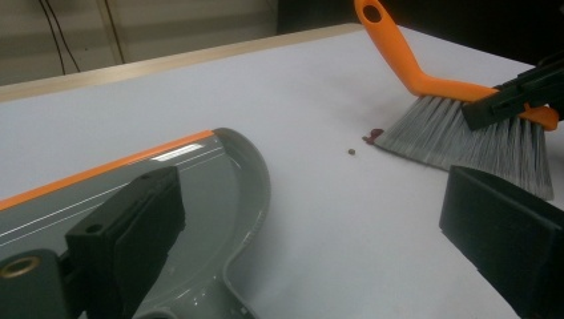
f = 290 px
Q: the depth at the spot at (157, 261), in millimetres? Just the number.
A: 80
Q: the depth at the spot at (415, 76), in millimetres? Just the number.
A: 261
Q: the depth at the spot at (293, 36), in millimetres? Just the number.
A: 584
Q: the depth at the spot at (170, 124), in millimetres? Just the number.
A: 281
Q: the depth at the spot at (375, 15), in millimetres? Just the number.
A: 259
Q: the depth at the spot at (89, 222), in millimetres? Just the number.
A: 66
